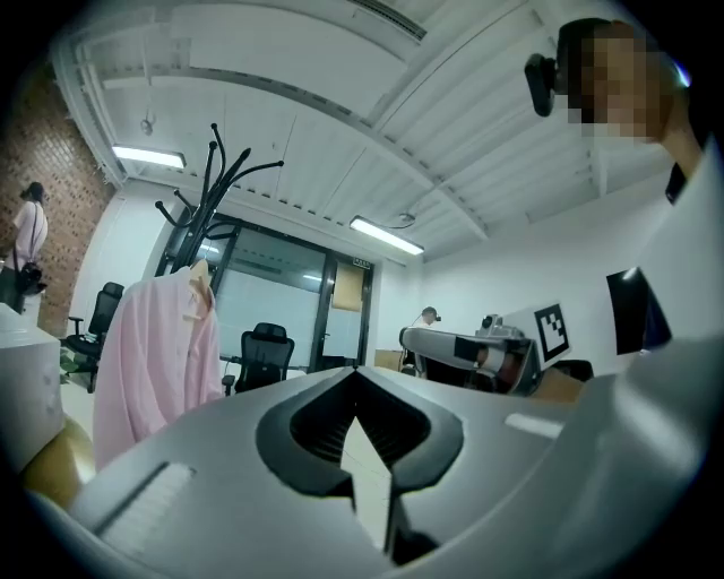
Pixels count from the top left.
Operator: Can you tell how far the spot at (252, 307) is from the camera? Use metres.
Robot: It's roughly 2.275 metres from the lens.
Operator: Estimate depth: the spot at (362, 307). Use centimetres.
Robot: That's 316.9 centimetres.
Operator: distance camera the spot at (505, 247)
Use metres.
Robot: Roughly 1.946 metres from the viewpoint.
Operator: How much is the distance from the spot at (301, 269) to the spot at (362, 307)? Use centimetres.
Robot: Somewhere around 128.8 centimetres.
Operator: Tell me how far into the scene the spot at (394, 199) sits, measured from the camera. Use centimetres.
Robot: Somewhere near 210.0 centimetres.
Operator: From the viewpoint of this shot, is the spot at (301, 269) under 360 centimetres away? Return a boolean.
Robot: True
